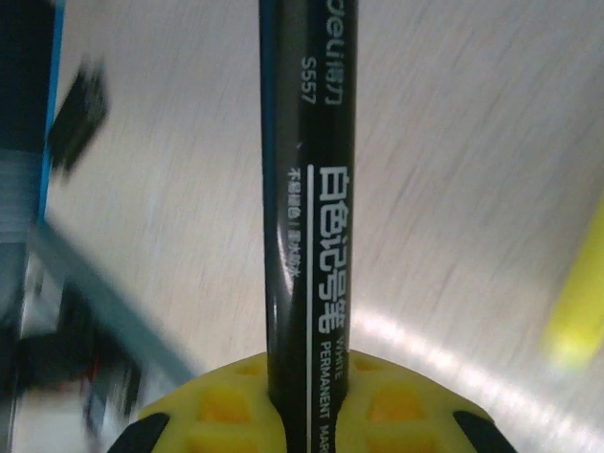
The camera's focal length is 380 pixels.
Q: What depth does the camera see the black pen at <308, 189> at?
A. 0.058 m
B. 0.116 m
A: A.
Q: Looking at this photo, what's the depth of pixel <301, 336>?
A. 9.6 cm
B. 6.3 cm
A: B.
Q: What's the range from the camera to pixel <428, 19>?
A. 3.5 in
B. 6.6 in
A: B.
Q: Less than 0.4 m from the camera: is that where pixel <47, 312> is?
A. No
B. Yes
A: A.
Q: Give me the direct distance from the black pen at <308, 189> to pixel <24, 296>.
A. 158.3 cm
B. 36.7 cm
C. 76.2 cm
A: C.
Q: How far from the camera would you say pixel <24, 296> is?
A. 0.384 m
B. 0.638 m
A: B.
